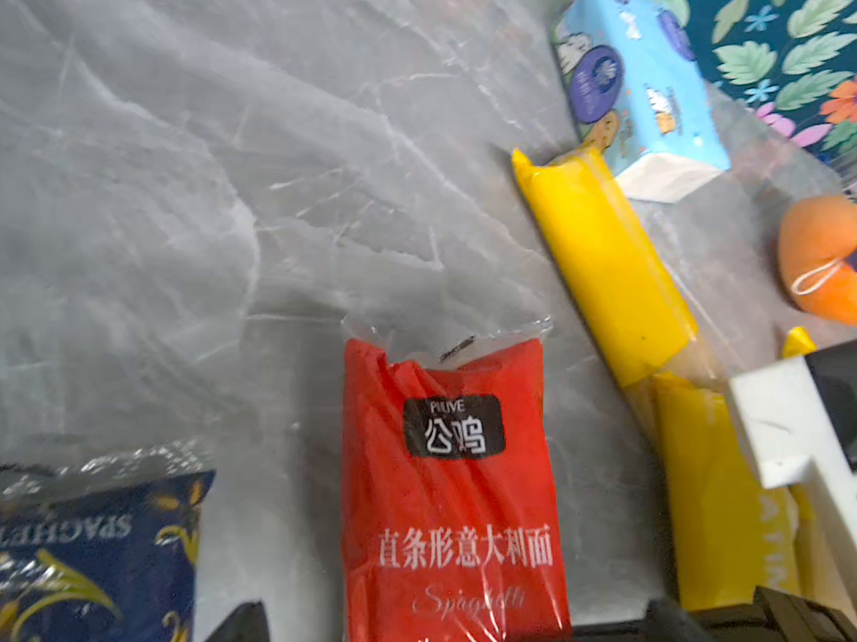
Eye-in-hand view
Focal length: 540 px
Shifting the gripper to the camera's right: is that moving closer to the dark blue-and-gold pack at (24, 605)?
A: yes
B: no
=> B
Towing the dark blue-and-gold pack at (24, 605) and the light-blue tissue pack at (623, 50) away from the lens together, is the light-blue tissue pack at (623, 50) the trailing one?
A: no
B: yes
=> A
First claim: the dark blue-and-gold pack at (24, 605) is nearer the camera than the light-blue tissue pack at (623, 50). Second claim: the light-blue tissue pack at (623, 50) is nearer the camera than the dark blue-and-gold pack at (24, 605). Which is true, the first claim or the second claim?
A: the first claim
B: the second claim
=> A
Quick one: tapping the light-blue tissue pack at (623, 50) to move it farther from the dark blue-and-gold pack at (24, 605). left or right side, as seen in the image?
A: left
B: right
=> A
If something struck the light-blue tissue pack at (623, 50) on its right as seen in the photo, would the light-blue tissue pack at (623, 50) move toward the edge or the middle of the frame?
A: the middle
B: the edge
=> A
